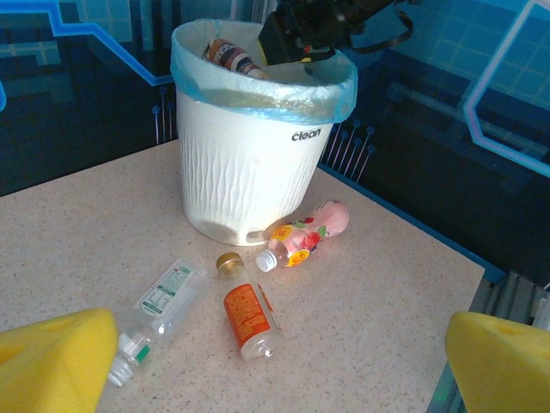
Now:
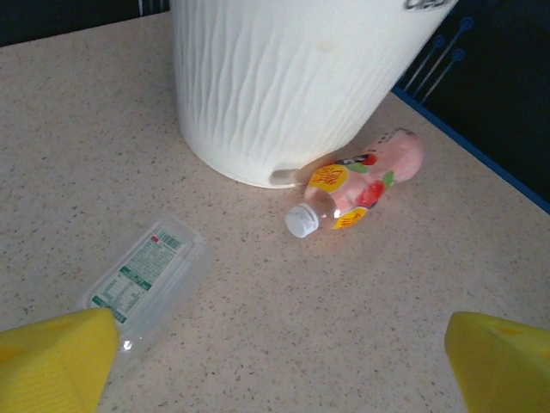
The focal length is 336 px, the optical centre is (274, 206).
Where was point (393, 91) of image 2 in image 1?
[332, 177]
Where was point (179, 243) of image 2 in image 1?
[190, 271]
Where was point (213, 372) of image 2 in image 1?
[213, 354]
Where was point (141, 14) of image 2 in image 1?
[157, 143]
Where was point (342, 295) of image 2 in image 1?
[297, 308]
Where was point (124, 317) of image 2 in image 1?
[160, 311]
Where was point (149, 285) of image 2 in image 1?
[174, 293]
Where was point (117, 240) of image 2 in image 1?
[150, 281]
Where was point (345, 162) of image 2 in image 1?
[292, 222]
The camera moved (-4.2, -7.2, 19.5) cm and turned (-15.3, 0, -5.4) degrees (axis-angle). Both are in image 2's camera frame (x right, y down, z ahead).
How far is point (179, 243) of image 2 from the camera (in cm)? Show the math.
In image 1: (190, 271)
Lens distortion: small
Without the rotation = (190, 271) rotated by (15.3, 0, 5.4) degrees = (190, 172)
Shift in y = 172 - 243 = -71 px
Pixels from centre = 172 - 206 = -34 px
Depth = (focal length * move down - pixels from centre * move ahead) / shift = (336 * (-7.2) - (-34) * 19.5) / (-71) = (-2419.2 - (-663)) / (-71) = -1756.2 / (-71) = 24.7 cm
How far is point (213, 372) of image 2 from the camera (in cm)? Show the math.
In image 1: (213, 354)
Lens distortion: small
Without the rotation = (213, 354) rotated by (15.3, 0, 5.4) degrees = (209, 250)
Shift in y = 250 - 372 = -122 px
Pixels from centre = 250 - 206 = 44 px
Depth = (focal length * move down - pixels from centre * move ahead) / shift = (336 * (-7.2) - 44 * 19.5) / (-122) = (-2419.2 - 858) / (-122) = -3277.2 / (-122) = 26.9 cm
